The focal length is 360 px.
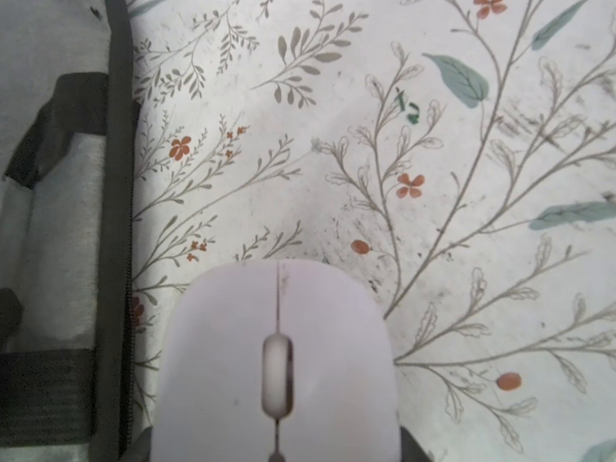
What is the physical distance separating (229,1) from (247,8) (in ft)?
0.05

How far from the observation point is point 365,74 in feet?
0.60

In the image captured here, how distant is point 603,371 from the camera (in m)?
0.13

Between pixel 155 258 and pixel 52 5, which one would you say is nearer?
pixel 155 258

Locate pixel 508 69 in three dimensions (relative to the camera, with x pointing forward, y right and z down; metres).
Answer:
(0.166, 0.085, -0.064)

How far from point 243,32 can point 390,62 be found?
0.294ft

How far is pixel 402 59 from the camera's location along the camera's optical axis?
0.18m

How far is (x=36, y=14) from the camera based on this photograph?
8.57 inches

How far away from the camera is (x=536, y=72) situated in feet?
0.53

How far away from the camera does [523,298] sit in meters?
0.14

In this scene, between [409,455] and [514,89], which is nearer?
[409,455]

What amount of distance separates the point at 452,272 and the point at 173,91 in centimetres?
18.2

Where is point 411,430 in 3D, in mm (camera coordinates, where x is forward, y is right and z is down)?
(137, 39, 71)

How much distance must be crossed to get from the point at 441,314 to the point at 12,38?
0.29 m

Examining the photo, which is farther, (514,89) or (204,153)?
(204,153)

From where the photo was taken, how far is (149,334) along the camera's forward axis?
0.18 metres

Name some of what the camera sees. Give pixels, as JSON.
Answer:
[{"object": "pale lilac mouse", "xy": [277, 376]}]

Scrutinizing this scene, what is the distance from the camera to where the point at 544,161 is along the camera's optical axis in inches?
5.99
